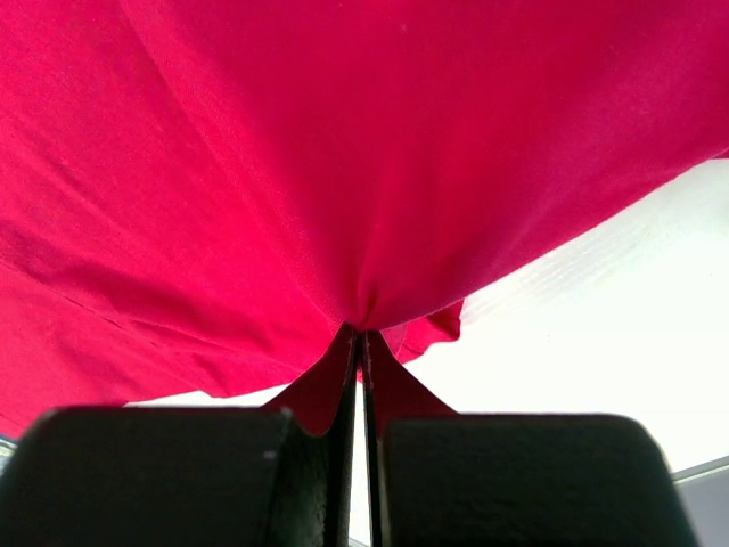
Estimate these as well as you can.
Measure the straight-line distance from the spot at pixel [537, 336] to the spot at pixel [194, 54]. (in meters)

About 0.19 m.

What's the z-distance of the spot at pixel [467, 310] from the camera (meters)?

Looks like 0.21 m.

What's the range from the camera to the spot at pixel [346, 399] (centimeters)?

I'd estimate 8 cm.

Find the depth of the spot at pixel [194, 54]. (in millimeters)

Its depth is about 141 mm.

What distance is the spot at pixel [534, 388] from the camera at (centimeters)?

Around 25 cm.

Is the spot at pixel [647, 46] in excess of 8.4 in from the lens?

No

